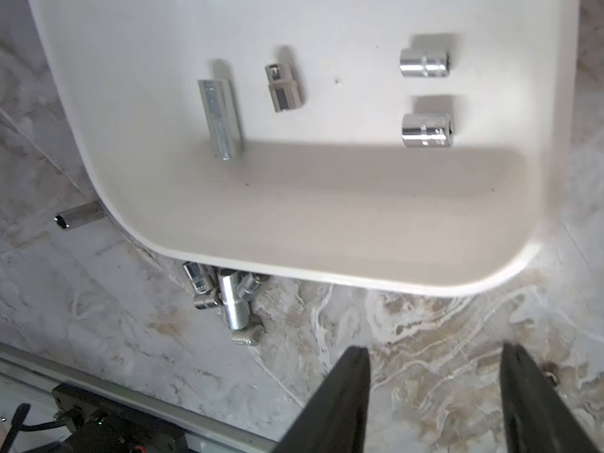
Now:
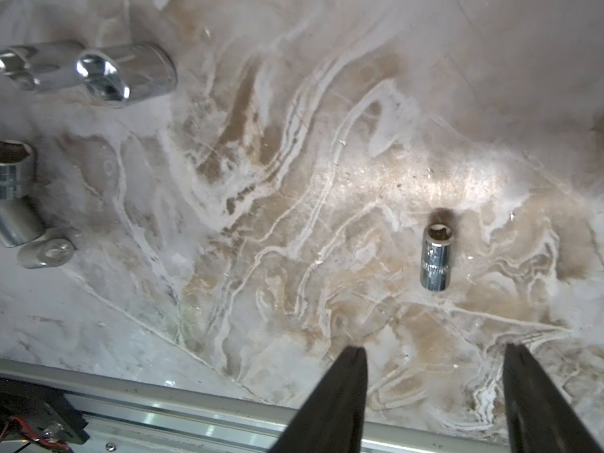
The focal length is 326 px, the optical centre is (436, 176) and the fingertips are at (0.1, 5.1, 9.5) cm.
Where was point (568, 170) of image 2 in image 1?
out of view
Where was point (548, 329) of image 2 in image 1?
out of view
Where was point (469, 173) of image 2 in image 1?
[574, 345]
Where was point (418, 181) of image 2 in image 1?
[538, 342]
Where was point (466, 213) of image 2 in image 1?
[567, 367]
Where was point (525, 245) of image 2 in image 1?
out of view
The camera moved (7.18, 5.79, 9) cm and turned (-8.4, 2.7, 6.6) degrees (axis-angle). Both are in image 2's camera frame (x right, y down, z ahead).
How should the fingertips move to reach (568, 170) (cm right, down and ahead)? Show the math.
Same point in image 1: out of view, so can't triangulate
Depth by eye ≈ 12.0 cm
Right of the camera = (x − centre x) × depth ÷ focal length = (568 − 436) × 12.0 ÷ 326 = 4.9 cm
Down from the camera = (y − centre y) × depth ÷ focal length = (170 − 176) × 12.0 ÷ 326 = -0.2 cm
From the fingertips = (right, down, depth) − fingertips = (4.9, -0.2, 12.0) − (0.1, 5.1, 9.5) = (4.8, -5.3, 2.5) cm
Between the fingers? no
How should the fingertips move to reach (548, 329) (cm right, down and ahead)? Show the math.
Same point in image 1: out of view, so can't triangulate
Depth by eye ≈ 15.6 cm
Right of the camera ≈ 5.4 cm
Down from the camera ≈ 6.8 cm
From the fingertips = (right, down, depth) − fingertips = (5.4, 6.8, 15.6) − (0.1, 5.1, 9.5) = (5.3, 1.7, 6.1) cm
Between the fingers? no
